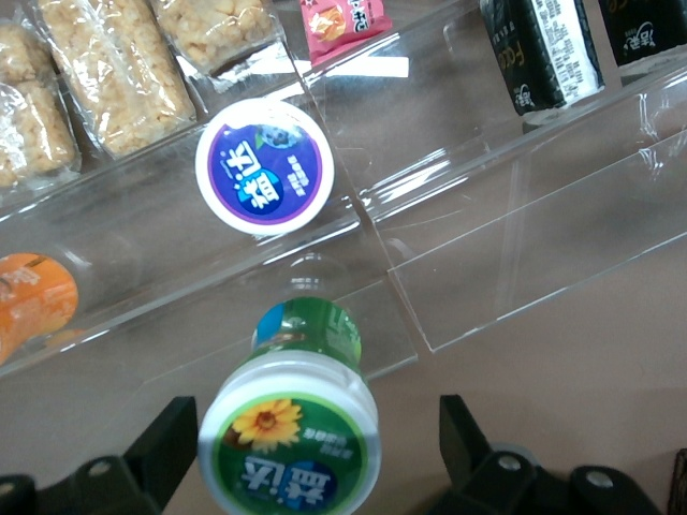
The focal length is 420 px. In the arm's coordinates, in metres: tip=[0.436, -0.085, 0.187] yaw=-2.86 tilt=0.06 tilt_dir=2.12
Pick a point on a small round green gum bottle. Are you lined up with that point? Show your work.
Small round green gum bottle: pixel (291, 440)
Going straight down, the gripper lands at: (322, 400)
Error right in the picture ≈ -0.007 m
Error up in the picture ≈ 0.007 m (measured parallel to the ground, though from here the point appears below the landing spot)
Picture right, in the arm's axes = (cos(yaw), sin(yaw)) = (cos(-2.86), sin(-2.86)) = (-0.961, -0.278)
Picture up, in the arm's axes = (-sin(yaw), cos(yaw)) = (0.278, -0.961)
Move = error right · picture right + error up · picture up = -0.007 · (-0.961, -0.278) + 0.007 · (0.278, -0.961) = (0.009, -0.005) m
New position = tip + move = (0.436, -0.085) + (0.009, -0.005) = (0.445, -0.090) m
Length of the move = √(0.009² + (-0.005)²) = 0.010 m
Lined up (within 0.02 m)? 0.010 < 0.02, so yes
